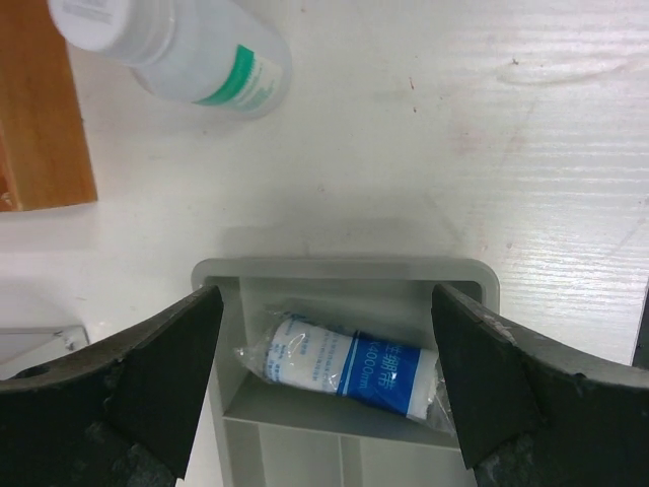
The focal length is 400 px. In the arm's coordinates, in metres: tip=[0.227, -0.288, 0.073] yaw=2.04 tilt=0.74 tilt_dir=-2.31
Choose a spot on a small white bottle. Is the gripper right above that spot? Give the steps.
Small white bottle: at (195, 51)
Where the gripper would land: (343, 275)
Offset right in the image ≈ -0.039 m
Offset up in the image ≈ 0.085 m
Image right, in the arm's axes = (cos(yaw), sin(yaw)) = (cos(2.04), sin(2.04)) = (-0.452, 0.892)
Image up, in the arm's axes = (-sin(yaw), cos(yaw)) = (-0.892, -0.452)
Move = offset right · image right + offset up · image up = -0.039 · (-0.452, 0.892) + 0.085 · (-0.892, -0.452) = (-0.058, -0.073) m
Target = tip + move = (0.227, -0.288) + (-0.058, -0.073) = (0.169, -0.361) m
Distance to move = √((-0.058)² + (-0.073)²) = 0.093 m
Lined up (within 0.02 m)? 0.093 ≥ 0.02, so no
